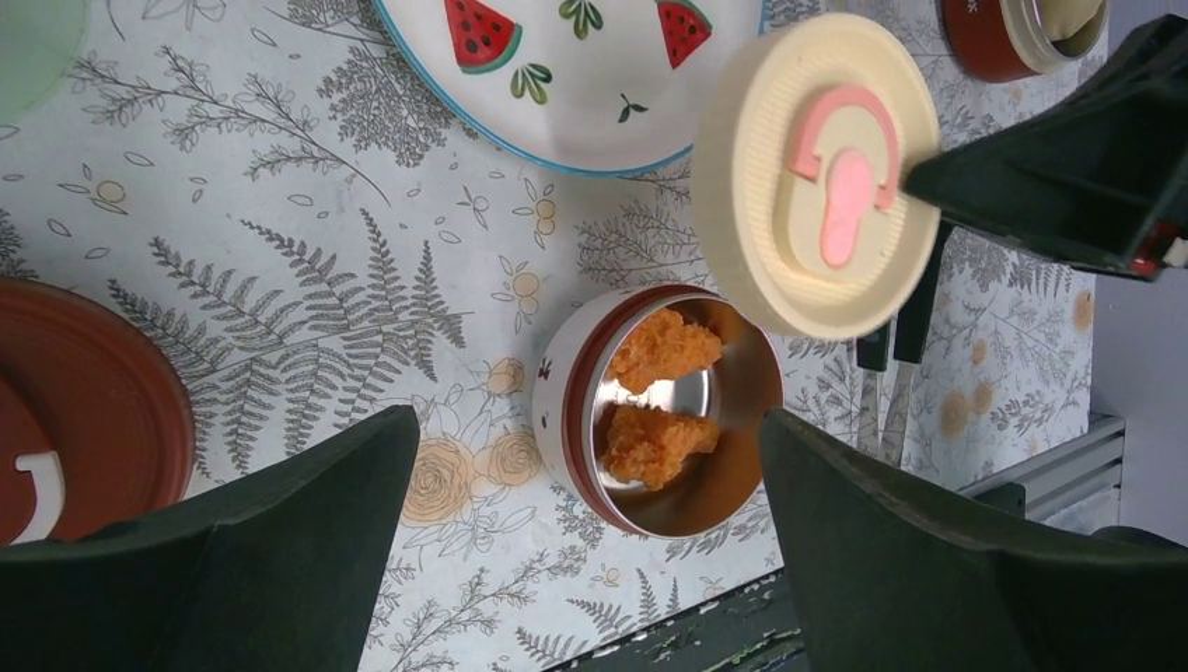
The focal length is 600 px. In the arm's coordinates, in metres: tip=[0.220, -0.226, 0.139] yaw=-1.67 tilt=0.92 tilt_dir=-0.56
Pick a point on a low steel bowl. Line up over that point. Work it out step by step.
Low steel bowl: at (727, 392)
Going straight down, the gripper lands at: (437, 363)
Error right in the picture ≈ 0.146 m
Error up in the picture ≈ -0.021 m
Picture right, in the arm's axes = (cos(yaw), sin(yaw)) = (cos(-1.67), sin(-1.67)) = (-0.099, -0.995)
Picture up, in the arm's axes = (-sin(yaw), cos(yaw)) = (0.995, -0.099)
Move = error right * picture right + error up * picture up = 0.146 * (-0.099, -0.995) + (-0.021) * (0.995, -0.099) = (-0.035, -0.143) m
Goal = tip + move = (0.220, -0.226) + (-0.035, -0.143) = (0.185, -0.369) m
Length of the move = sqrt((-0.035)^2 + (-0.143)^2) = 0.147 m
Lined up before the move (within 0.02 m)? 0.147 >= 0.02, so no
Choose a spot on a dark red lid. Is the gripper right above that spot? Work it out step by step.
Dark red lid: at (93, 392)
Going straight down, the gripper lands at: (437, 363)
Error right in the picture ≈ -0.116 m
Error up in the picture ≈ -0.002 m
Picture right, in the arm's axes = (cos(yaw), sin(yaw)) = (cos(-1.67), sin(-1.67)) = (-0.099, -0.995)
Picture up, in the arm's axes = (-sin(yaw), cos(yaw)) = (0.995, -0.099)
Move = error right * picture right + error up * picture up = -0.116 * (-0.099, -0.995) + (-0.002) * (0.995, -0.099) = (0.009, 0.116) m
Goal = tip + move = (0.220, -0.226) + (0.009, 0.116) = (0.229, -0.110) m
Length of the move = sqrt(0.009^2 + 0.116^2) = 0.116 m
Lined up (within 0.02 m)? 0.116 >= 0.02, so no
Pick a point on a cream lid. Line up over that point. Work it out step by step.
Cream lid: at (818, 122)
Going straight down, the gripper lands at: (437, 363)
Error right in the picture ≈ 0.100 m
Error up in the picture ≈ 0.090 m
Picture right, in the arm's axes = (cos(yaw), sin(yaw)) = (cos(-1.67), sin(-1.67)) = (-0.099, -0.995)
Picture up, in the arm's axes = (-sin(yaw), cos(yaw)) = (0.995, -0.099)
Move = error right * picture right + error up * picture up = 0.100 * (-0.099, -0.995) + 0.090 * (0.995, -0.099) = (0.080, -0.108) m
Goal = tip + move = (0.220, -0.226) + (0.080, -0.108) = (0.300, -0.334) m
Length of the move = sqrt(0.080^2 + (-0.108)^2) = 0.134 m
Lined up before the move (within 0.02 m)? 0.134 >= 0.02, so no
